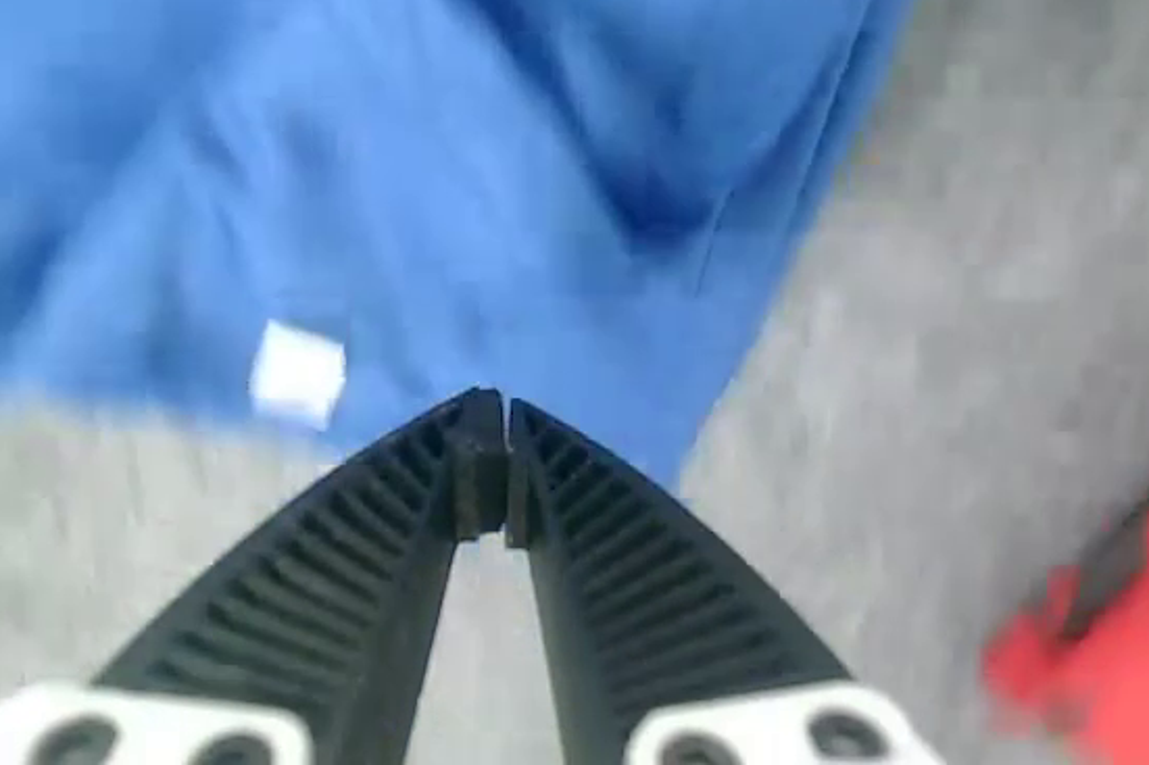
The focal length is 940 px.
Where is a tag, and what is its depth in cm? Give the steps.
Location: (299, 369)
Edges: (255, 363), (342, 386)
Size in the image = √((342 − 255)² + (386 − 363)²) = 90 px
Physical size ≈ 1.7 cm
Depth = focal length × physical size ÷ size in the image = 940 × 1.7 ÷ 90 = 17.8 cm
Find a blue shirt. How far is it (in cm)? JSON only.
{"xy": [403, 38], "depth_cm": 15.7}
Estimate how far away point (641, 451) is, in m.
0.178
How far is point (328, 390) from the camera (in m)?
0.181
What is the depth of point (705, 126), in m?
0.155
